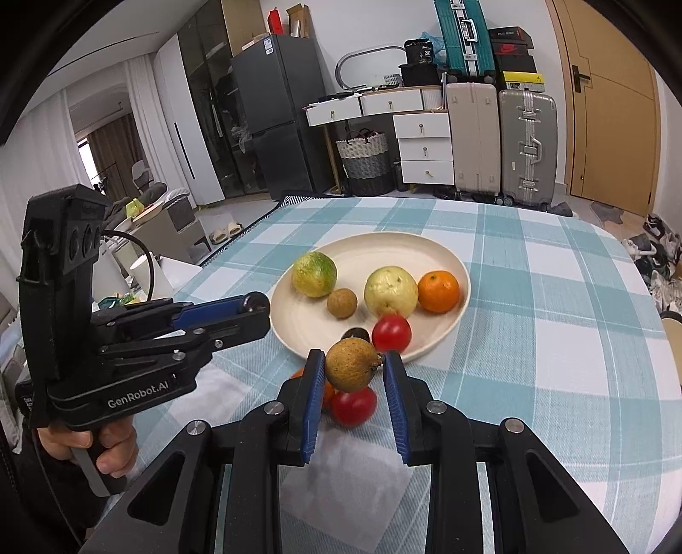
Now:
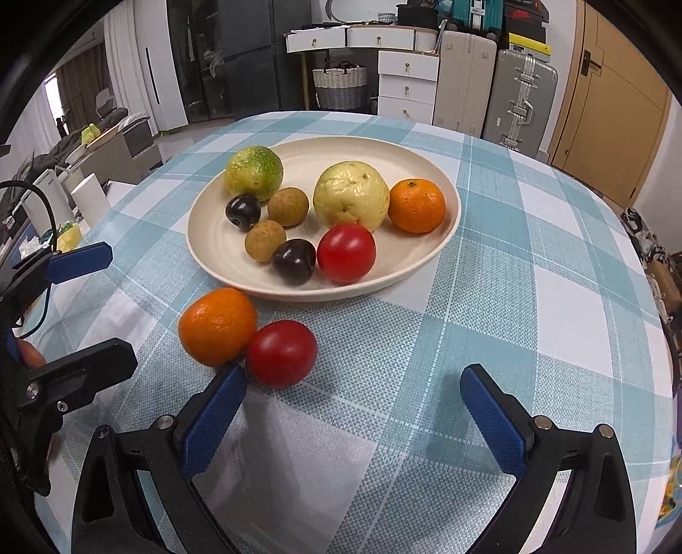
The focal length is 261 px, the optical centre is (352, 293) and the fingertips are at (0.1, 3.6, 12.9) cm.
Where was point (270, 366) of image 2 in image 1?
[346, 414]
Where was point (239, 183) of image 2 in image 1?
[306, 284]
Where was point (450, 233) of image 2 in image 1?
[464, 307]
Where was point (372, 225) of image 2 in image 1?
[407, 313]
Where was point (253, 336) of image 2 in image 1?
[334, 394]
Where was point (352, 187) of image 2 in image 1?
[391, 289]
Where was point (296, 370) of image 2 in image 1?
[363, 415]
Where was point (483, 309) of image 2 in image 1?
[492, 362]
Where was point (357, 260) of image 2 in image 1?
[399, 340]
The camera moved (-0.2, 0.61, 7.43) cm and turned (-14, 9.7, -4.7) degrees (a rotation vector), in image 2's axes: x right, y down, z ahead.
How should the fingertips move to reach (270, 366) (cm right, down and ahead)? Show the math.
Match in image 1: (346, 414)
Lens distortion: too large to triangulate
Depth by eye ≈ 11.0 cm
Right of the camera ≈ -3.7 cm
Down from the camera ≈ 3.3 cm
Offset = (right, down, depth) − fingertips = (-3.7, 3.3, 11.0) − (0.1, 3.6, 12.9) = (-3.8, -0.3, -1.9) cm
Between the fingers? maybe
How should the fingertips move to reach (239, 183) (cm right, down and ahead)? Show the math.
Match in image 1: (306, 284)
Lens distortion: too large to triangulate
Depth by eye ≈ 17.9 cm
Right of the camera ≈ -8.9 cm
Down from the camera ≈ -8.7 cm
Offset = (right, down, depth) − fingertips = (-8.9, -8.7, 17.9) − (0.1, 3.6, 12.9) = (-9.0, -12.3, 5.0) cm
Between the fingers? no
